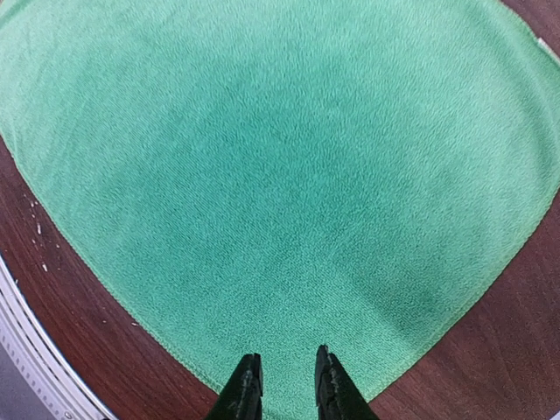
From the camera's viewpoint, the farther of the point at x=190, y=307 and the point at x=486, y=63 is the point at x=190, y=307.
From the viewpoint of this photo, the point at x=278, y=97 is 15 cm away.
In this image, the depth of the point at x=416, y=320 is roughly 14 cm.
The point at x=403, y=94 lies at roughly 13 cm from the camera.
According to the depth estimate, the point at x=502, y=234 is 13 cm from the camera.
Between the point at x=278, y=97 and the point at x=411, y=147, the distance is 7 cm.
